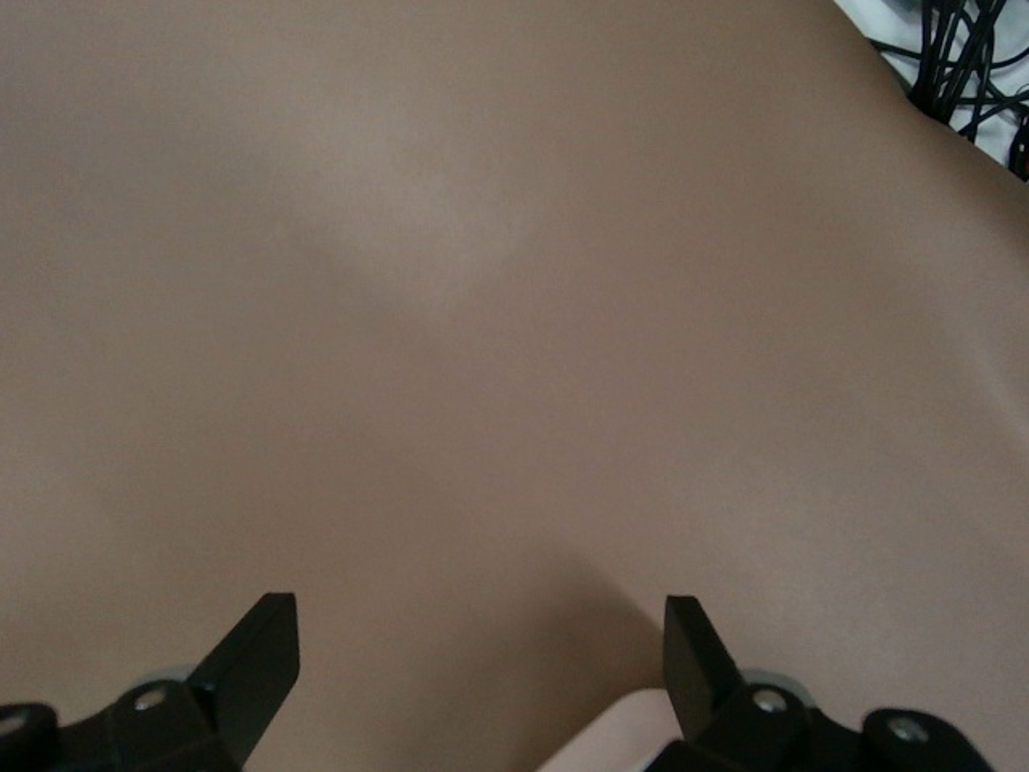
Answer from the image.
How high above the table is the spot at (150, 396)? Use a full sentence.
Measured up from the table, the spot at (150, 396) is at 0.0 cm.
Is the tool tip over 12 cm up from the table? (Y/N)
Y
